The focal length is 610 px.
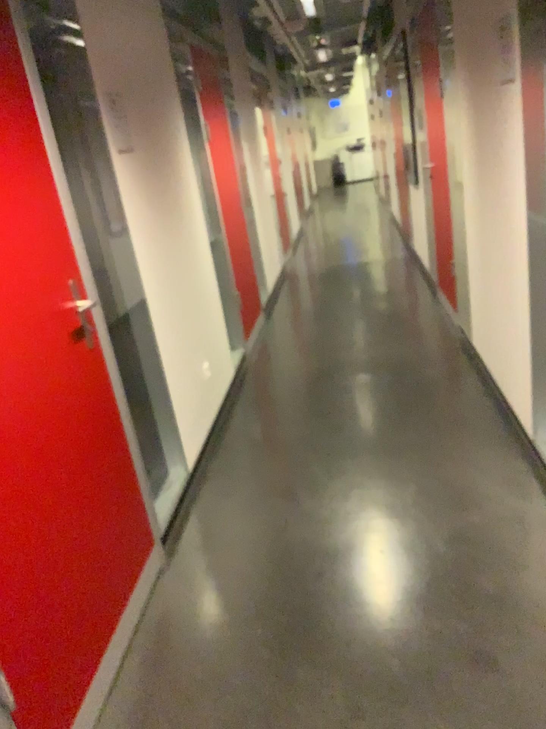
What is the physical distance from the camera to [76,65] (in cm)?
227

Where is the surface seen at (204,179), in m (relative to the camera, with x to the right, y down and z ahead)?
(-0.43, -1.13, 3.94)

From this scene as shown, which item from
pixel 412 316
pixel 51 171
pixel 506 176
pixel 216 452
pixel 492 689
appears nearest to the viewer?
pixel 492 689

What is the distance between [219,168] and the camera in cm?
425

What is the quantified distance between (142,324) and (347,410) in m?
1.29

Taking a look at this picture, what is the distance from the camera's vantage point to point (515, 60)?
2125 mm

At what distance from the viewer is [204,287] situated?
3.49 m

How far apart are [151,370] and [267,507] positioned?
765mm

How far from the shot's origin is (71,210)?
193 centimetres

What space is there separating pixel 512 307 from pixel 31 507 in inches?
77.7

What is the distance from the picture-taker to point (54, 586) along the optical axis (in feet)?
5.27

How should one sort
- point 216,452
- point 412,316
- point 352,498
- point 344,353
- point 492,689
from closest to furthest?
point 492,689, point 352,498, point 216,452, point 344,353, point 412,316

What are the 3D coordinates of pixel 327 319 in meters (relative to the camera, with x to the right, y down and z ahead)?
(0.45, -0.30, 4.95)

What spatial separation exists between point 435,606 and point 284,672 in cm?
51

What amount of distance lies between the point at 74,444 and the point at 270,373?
234 cm

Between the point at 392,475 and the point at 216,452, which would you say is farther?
the point at 216,452

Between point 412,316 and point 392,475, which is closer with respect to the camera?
point 392,475

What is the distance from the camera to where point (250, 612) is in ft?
6.63

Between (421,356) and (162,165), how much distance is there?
6.53 feet

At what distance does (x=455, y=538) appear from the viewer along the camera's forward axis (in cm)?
219

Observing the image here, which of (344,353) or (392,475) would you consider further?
(344,353)

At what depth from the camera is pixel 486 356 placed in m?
3.01

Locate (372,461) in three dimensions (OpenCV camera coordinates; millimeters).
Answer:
(459, 477, 2795)
